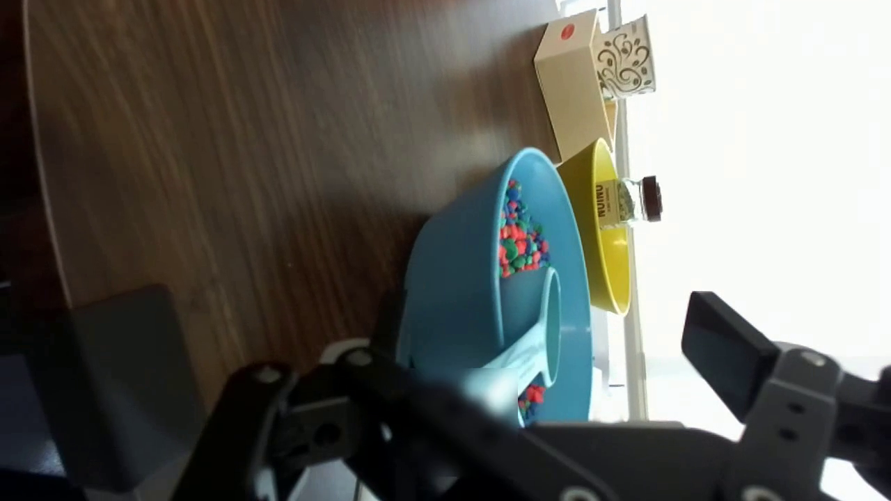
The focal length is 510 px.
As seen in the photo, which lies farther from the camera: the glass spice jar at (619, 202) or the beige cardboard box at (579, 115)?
The beige cardboard box.
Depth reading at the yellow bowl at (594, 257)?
424 millimeters.
